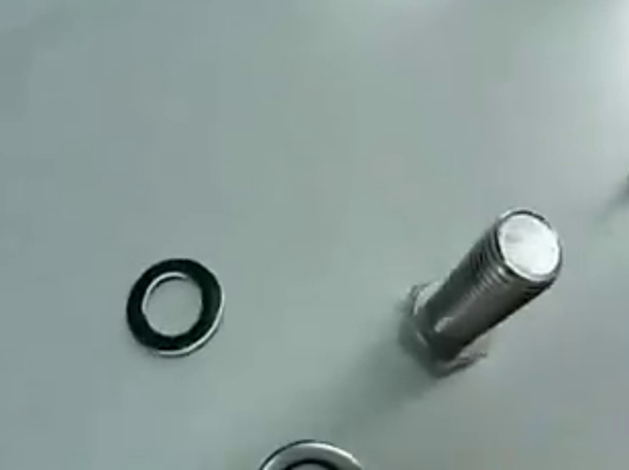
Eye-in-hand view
Find the distance between the point at (x=60, y=29) and the camera. (Unit: centimetres) Digits only.
23.9
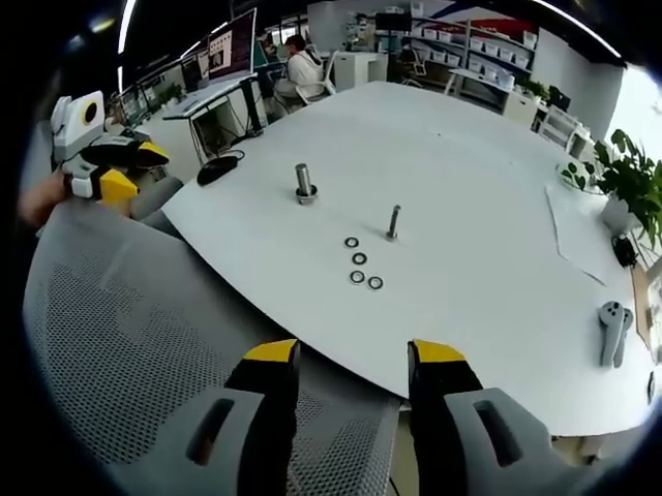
Find the distance between the thicker stud located at (x=303, y=183) and the camera. (Unit: centimetres) Digits only.
33.2
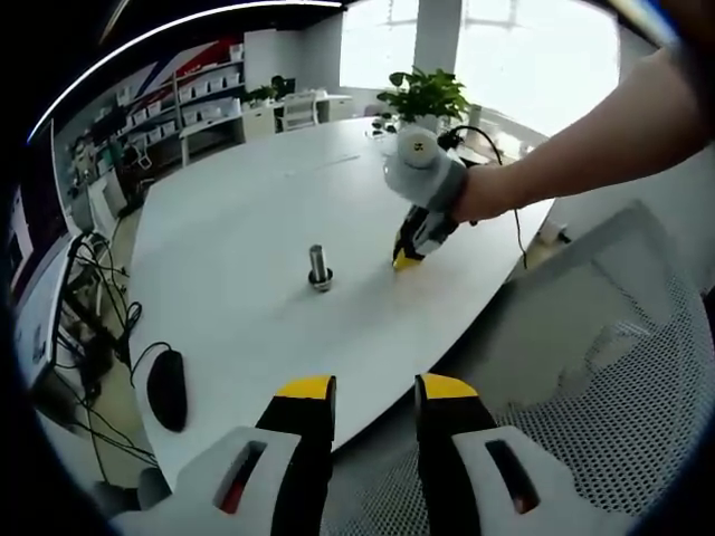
Find the distance between the threaded stud located at (x=318, y=266) and the camera. (Unit: centimetres) Digits only.
30.5
